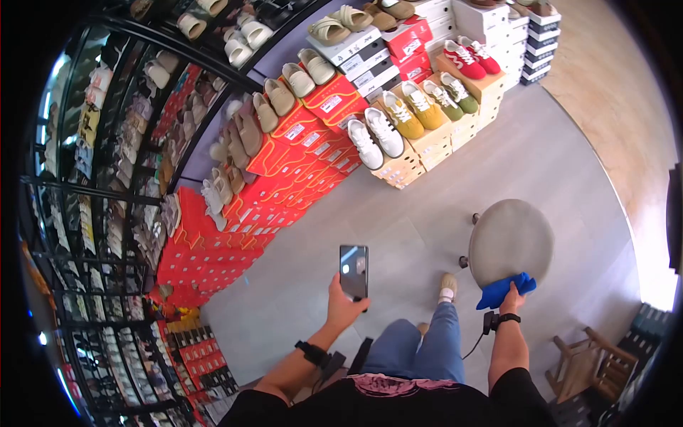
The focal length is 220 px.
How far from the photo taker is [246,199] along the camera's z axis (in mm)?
1033

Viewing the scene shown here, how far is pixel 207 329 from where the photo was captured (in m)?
1.895

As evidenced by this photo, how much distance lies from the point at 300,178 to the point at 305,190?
0.430 ft

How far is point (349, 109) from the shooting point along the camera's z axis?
78.4cm

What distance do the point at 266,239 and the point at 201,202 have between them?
56.9 cm

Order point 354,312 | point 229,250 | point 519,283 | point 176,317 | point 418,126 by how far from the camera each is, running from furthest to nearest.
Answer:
point 176,317 > point 229,250 > point 418,126 > point 519,283 > point 354,312

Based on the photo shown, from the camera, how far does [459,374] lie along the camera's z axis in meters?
0.407

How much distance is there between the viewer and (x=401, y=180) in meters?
1.091

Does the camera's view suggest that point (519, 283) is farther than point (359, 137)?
No

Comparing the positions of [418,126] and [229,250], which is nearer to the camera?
[418,126]

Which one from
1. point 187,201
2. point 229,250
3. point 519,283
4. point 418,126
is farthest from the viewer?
point 229,250

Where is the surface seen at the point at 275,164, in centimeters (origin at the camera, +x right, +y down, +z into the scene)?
(-34.0, -24.2, 92.0)

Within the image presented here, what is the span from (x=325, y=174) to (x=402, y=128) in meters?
0.582

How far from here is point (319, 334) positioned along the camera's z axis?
40.7cm

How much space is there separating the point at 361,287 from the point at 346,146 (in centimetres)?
83.2

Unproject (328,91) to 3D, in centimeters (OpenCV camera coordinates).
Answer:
(-8.1, -46.4, 69.7)

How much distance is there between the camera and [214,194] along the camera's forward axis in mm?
1030

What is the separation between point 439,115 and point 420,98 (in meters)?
0.092

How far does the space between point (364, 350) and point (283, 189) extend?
88.2cm

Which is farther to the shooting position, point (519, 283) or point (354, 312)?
point (519, 283)

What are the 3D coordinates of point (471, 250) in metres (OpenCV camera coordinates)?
(0.381, 0.100, 0.610)

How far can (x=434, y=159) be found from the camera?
1046 millimetres

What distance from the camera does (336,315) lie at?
0.437 meters
